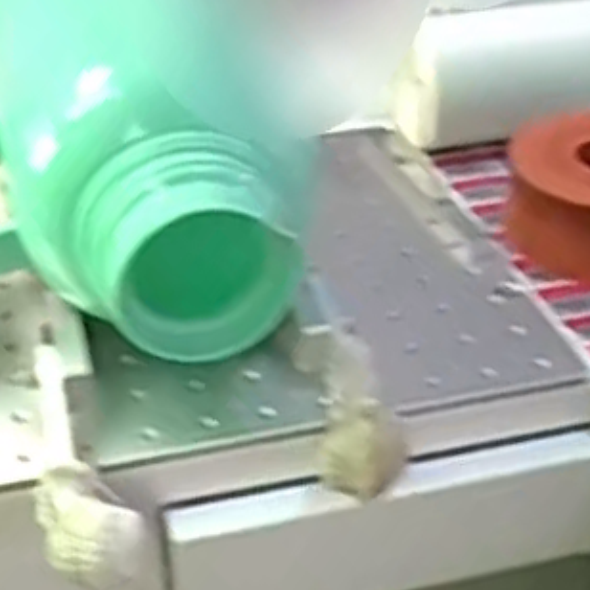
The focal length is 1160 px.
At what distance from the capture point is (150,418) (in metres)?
0.490

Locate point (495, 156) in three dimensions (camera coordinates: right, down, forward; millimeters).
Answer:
(115, -80, 669)

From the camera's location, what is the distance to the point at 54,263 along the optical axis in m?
0.469

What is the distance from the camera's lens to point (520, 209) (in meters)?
0.587

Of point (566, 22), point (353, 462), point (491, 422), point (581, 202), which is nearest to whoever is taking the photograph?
point (353, 462)

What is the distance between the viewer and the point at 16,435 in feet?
1.573

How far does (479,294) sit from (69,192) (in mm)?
212

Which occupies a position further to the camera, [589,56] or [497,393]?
[589,56]

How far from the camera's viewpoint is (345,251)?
0.615 meters

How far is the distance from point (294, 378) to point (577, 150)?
0.214 metres

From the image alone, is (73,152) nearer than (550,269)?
Yes

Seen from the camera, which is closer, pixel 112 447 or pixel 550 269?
pixel 112 447

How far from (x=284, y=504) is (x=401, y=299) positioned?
122mm

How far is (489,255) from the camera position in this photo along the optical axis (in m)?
0.595

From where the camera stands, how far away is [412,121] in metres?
0.700

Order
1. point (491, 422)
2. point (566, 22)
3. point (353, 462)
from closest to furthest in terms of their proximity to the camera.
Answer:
point (353, 462)
point (491, 422)
point (566, 22)

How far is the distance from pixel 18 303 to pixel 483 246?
0.236 metres

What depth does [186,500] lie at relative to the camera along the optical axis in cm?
49.1

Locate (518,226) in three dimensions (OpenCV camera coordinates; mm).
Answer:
(113, -35, 592)

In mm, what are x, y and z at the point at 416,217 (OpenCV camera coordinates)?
(64, -41, 620)

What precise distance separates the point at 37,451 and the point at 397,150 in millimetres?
309

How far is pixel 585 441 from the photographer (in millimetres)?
519

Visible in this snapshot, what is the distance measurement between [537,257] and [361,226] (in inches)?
3.75
